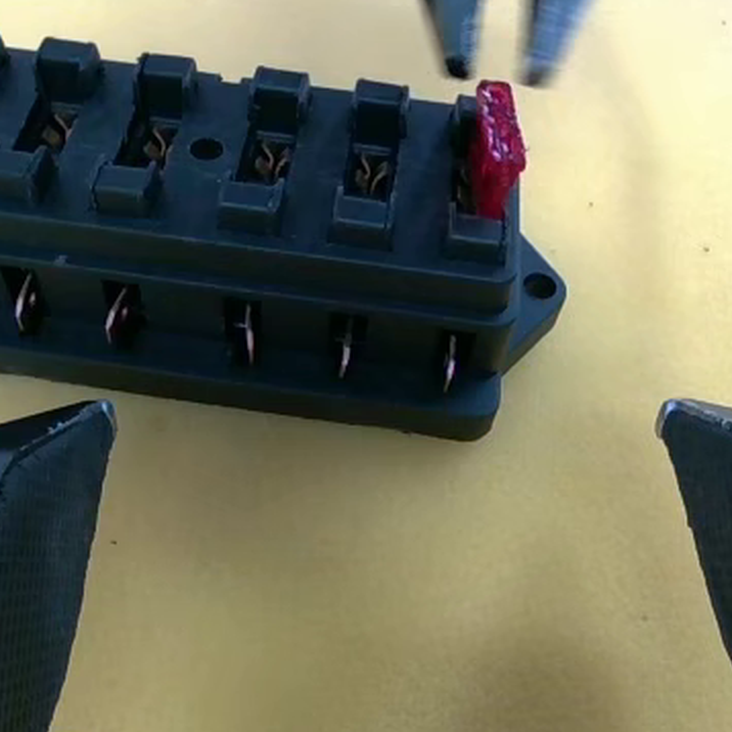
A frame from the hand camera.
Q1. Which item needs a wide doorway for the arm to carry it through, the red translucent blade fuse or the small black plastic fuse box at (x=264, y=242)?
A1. the small black plastic fuse box

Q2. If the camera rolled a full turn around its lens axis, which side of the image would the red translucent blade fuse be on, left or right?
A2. right

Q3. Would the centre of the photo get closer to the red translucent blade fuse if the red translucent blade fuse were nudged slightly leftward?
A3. yes

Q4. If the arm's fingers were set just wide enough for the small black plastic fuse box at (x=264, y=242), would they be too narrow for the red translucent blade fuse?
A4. no

